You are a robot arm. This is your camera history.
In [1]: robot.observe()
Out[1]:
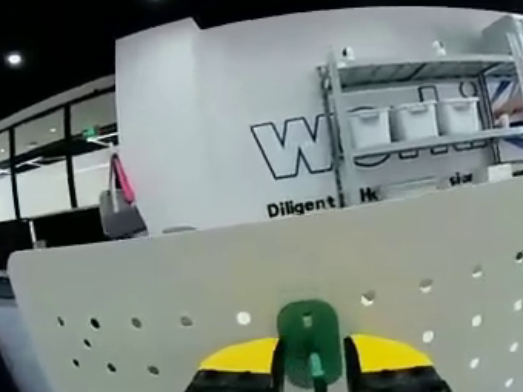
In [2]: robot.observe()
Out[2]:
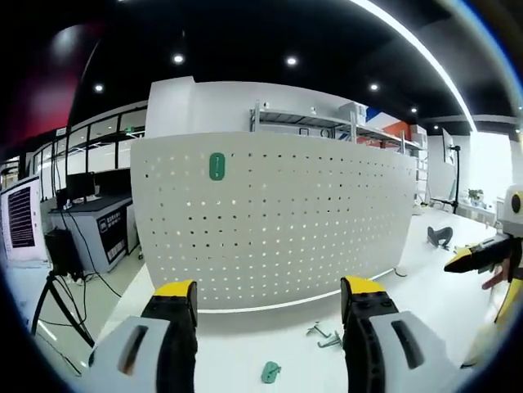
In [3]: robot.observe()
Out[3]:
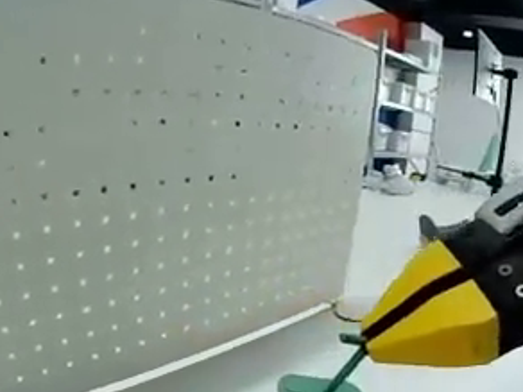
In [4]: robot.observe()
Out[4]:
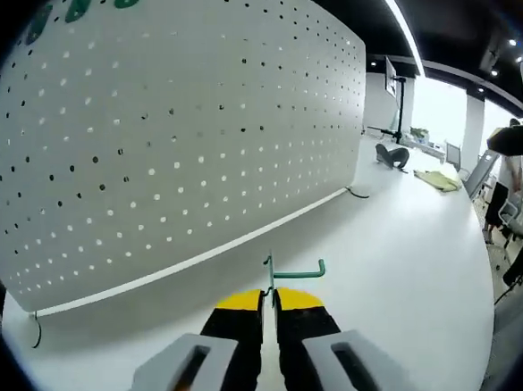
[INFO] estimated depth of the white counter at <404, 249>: 23cm
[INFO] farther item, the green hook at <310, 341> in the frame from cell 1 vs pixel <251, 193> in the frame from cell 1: pixel <251, 193> in the frame from cell 1
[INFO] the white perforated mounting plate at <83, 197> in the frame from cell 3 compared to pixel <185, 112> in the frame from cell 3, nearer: the white perforated mounting plate at <83, 197> in the frame from cell 3
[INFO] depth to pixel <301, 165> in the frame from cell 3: 43cm
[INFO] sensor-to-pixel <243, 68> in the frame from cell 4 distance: 17cm
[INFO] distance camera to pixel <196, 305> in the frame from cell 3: 37cm
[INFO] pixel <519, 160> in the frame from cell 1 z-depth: 225cm
